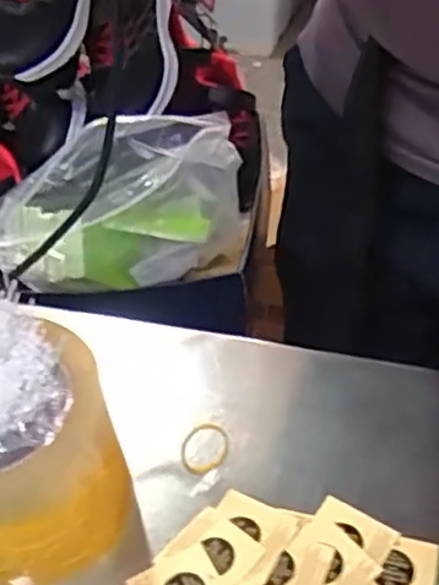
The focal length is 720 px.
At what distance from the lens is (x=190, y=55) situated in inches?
26.30

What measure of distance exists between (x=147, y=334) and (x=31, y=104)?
12.12 inches

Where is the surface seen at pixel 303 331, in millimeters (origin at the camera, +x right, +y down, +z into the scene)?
(69, 33, 591)

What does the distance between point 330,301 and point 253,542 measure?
0.700 feet

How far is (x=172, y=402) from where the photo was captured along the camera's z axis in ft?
1.414

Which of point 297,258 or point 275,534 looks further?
point 297,258

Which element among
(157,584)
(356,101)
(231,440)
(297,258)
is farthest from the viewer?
(297,258)

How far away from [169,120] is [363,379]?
223 millimetres

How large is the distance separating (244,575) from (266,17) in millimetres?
2109

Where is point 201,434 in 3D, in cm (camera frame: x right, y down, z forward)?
(-1.1, 8.5, 42.2)

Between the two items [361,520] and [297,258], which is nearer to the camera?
[361,520]

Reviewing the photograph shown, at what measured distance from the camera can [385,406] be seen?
1.419 feet

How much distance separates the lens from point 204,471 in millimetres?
409

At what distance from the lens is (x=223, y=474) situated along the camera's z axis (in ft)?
1.333

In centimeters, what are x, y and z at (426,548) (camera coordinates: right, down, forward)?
(11.0, 13.6, 36.6)

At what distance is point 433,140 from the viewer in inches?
17.83

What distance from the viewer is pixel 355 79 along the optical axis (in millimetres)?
463

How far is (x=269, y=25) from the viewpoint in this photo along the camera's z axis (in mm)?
2280

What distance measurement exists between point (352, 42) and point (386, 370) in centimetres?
20.4

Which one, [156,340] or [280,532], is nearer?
[280,532]

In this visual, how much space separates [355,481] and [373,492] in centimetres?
1.2

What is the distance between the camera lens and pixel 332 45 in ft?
1.616

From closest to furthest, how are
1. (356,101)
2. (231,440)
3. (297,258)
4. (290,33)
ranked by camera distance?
(231,440) → (356,101) → (297,258) → (290,33)
